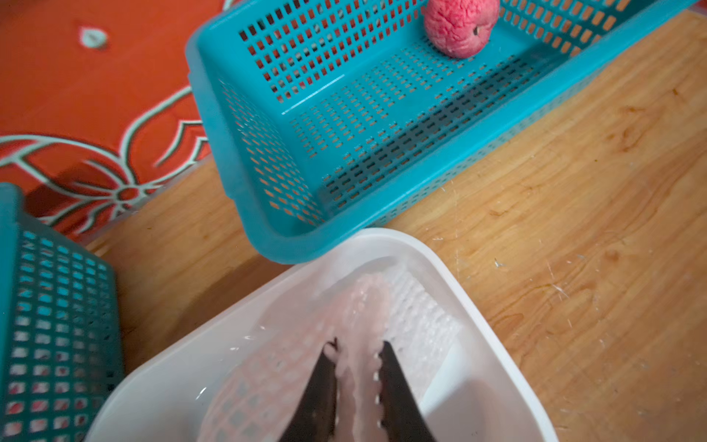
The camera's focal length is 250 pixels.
OK, so which way does the white tray at pixel 479,404 need to be slid to line up with the gripper, left or right in this view?
Answer: left
Is the teal basket at pixel 344,118 more than 0.5 m distant from the gripper fingertips along a straight line? Reply YES or NO.
Answer: NO
To be placed on the teal basket at pixel 344,118, does the white tray at pixel 479,404 have to go down or up in the frame?
Answer: up
Does moving the teal basket at pixel 344,118 to where the white tray at pixel 479,404 is mean moving it farther from the camera or closer to the camera?
Answer: closer
